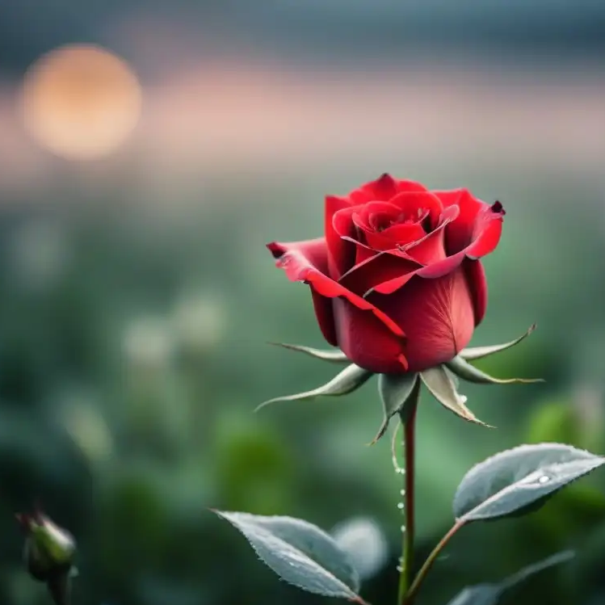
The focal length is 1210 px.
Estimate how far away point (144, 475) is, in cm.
54.5
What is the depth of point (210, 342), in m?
0.580
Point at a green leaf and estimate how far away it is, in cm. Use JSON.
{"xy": [521, 480], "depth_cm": 39.8}
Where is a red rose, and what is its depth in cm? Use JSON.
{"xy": [397, 272], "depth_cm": 36.7}
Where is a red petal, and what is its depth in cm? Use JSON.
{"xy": [326, 287], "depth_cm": 35.7}
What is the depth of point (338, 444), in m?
0.559
